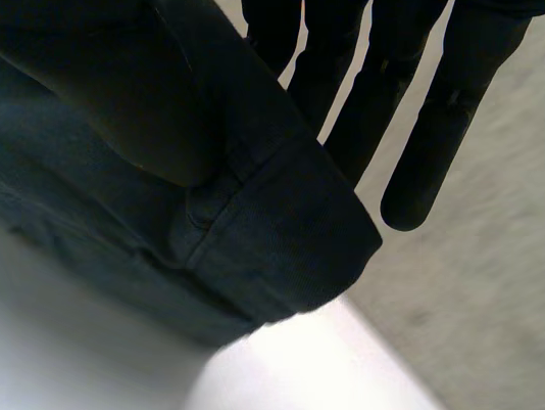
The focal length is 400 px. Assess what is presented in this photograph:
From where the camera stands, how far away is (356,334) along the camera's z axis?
0.606 meters

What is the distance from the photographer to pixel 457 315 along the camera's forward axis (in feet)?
1.935

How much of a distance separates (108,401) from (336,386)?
27.4cm

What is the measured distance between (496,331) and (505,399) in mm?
93

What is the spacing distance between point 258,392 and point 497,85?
1.707 feet

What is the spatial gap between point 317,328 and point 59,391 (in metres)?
0.347

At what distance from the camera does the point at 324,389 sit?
0.445m

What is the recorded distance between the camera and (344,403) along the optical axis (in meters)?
0.449

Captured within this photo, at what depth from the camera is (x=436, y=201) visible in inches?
24.15

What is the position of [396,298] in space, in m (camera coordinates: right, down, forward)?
(0.199, 0.149, 0.638)

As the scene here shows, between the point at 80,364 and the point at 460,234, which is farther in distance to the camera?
the point at 460,234

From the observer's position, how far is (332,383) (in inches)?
18.18

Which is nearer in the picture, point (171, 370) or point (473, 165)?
point (171, 370)

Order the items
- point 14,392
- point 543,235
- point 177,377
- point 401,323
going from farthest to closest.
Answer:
point 401,323 → point 543,235 → point 177,377 → point 14,392

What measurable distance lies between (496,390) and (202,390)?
0.446m

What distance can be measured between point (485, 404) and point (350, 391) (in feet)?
0.775

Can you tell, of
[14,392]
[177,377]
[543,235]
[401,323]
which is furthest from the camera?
[401,323]

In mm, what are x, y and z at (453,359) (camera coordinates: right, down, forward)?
(271, 230, 587)

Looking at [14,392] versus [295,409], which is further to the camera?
[295,409]

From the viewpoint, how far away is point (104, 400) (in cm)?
28.2

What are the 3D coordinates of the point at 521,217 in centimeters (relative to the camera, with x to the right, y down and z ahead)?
(34.8, 1.7, 55.4)

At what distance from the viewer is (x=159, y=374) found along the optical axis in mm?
327

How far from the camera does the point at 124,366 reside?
312 millimetres
